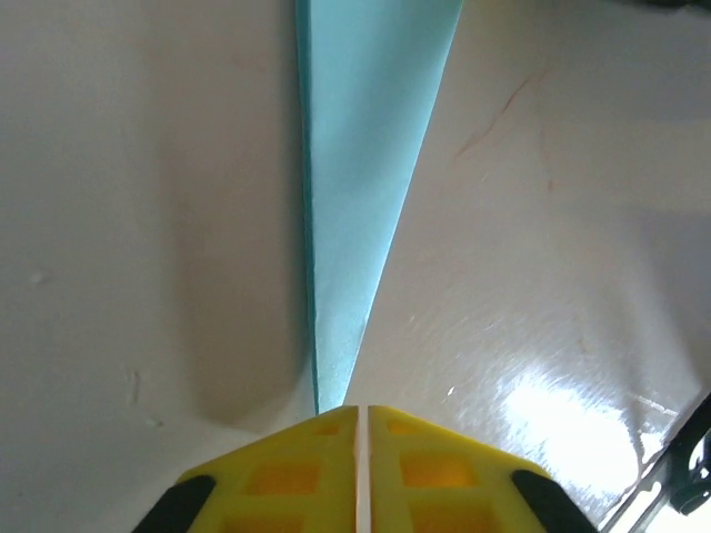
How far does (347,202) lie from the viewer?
0.092 m

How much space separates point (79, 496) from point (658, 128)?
0.734 ft

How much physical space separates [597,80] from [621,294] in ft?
0.306

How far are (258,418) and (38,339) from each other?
48mm

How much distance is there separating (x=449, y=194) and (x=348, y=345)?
0.165 ft

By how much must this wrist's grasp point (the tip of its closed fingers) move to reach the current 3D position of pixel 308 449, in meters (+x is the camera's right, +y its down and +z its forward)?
(-0.009, -0.005, -0.022)

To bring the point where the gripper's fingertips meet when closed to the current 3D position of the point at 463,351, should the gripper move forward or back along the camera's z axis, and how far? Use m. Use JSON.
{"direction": "forward", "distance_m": 0.044}

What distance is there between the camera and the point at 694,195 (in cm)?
20.8

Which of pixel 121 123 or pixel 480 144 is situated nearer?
pixel 121 123

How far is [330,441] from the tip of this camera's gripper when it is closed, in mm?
21

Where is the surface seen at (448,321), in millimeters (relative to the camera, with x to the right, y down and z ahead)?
(28, 17, 131)

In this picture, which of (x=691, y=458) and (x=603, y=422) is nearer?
(x=603, y=422)

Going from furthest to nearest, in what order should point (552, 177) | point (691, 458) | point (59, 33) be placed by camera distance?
point (691, 458)
point (552, 177)
point (59, 33)

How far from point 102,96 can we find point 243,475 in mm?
66

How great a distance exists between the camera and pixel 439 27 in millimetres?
104

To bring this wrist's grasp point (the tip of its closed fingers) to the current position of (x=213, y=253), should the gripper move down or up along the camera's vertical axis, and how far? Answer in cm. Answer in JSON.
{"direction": "up", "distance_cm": 3.7}

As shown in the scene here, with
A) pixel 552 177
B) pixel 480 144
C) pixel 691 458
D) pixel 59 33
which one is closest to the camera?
pixel 59 33

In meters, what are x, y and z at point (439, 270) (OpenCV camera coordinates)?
(0.024, 0.001, 0.125)

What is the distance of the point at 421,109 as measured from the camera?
98 millimetres

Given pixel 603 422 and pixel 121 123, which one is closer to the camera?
pixel 121 123

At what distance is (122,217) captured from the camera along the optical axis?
0.258 ft

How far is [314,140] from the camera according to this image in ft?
0.289

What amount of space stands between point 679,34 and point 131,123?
201mm

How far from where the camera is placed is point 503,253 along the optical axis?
0.139 m

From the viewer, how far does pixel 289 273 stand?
9.9 cm

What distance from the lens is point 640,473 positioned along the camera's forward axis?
0.814 feet

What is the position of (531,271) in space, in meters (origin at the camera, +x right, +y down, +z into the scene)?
(0.060, 0.002, 0.149)
